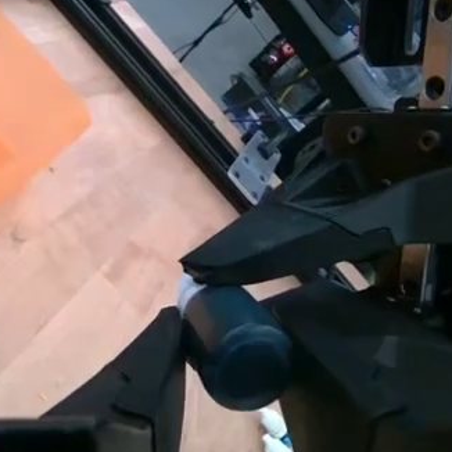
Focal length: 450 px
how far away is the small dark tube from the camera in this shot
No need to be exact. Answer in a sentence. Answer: Along the camera's viewing axis, the small dark tube is 3 in out.
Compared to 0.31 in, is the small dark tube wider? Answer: Yes.
